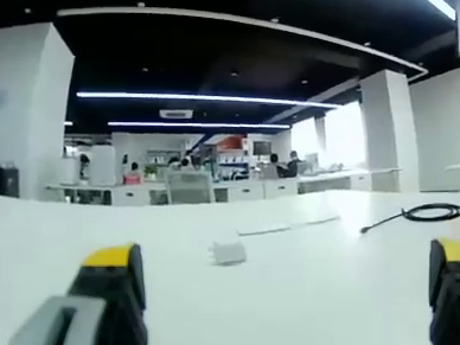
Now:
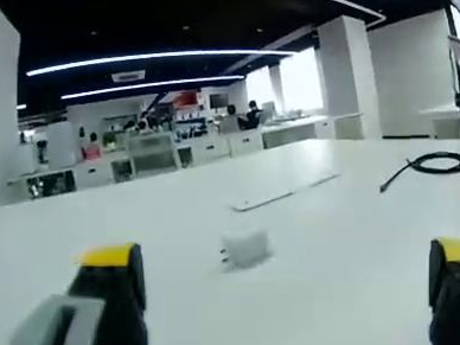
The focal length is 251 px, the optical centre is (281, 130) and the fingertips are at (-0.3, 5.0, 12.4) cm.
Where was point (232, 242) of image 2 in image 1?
[219, 244]
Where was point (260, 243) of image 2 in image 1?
[240, 250]
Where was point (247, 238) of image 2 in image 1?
[230, 244]
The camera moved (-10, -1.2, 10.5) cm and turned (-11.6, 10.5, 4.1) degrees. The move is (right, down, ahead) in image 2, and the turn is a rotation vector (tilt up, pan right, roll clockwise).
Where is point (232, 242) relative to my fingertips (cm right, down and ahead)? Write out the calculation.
Match in image 1: (219, 244)
Lens distortion: noticeable, but triangulation still works here
With the camera's turn undone = (219, 244) rotated by (11.6, -10.5, -4.1) degrees = (180, 197)
Disparity in x = 180 − 232 = -52 px
Pixels from centre = 180 − 281 = -101 px
Depth = (focal length × move right − pixels from centre × move ahead) ÷ disparity = (251 × (-10) − (-101) × 10.5) ÷ (-52) = (-2510 − (-1060.5)) ÷ (-52) = -1449.5 ÷ (-52) = 27.9 cm
Right of the camera ≈ -5.9 cm
Down from the camera ≈ 13.7 cm
From the fingertips = (right, down, depth) − fingertips = (-5.9, 13.7, 27.9) − (-0.3, 5.0, 12.4) = (-5.6, 8.7, 15.5) cm
Between the fingers? no
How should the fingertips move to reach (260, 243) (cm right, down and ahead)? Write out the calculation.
Match in image 1: (240, 250)
Lens distortion: noticeable, but triangulation still works here
With the camera's turn undone = (240, 250) rotated by (11.6, -10.5, -4.1) degrees = (202, 200)
Disparity in x = 202 − 260 = -58 px
Pixels from centre = 202 − 281 = -79 px
Depth = (focal length × move right − pixels from centre × move ahead) ÷ disparity = (251 × (-10) − (-79) × 10.5) ÷ (-58) = (-2510 − (-829.5)) ÷ (-58) = -1680.5 ÷ (-58) = 29.0 cm
Right of the camera ≈ -2.7 cm
Down from the camera ≈ 14.2 cm
From the fingertips = (right, down, depth) − fingertips = (-2.7, 14.2, 29.0) − (-0.3, 5.0, 12.4) = (-2.4, 9.2, 16.6) cm
Between the fingers? no
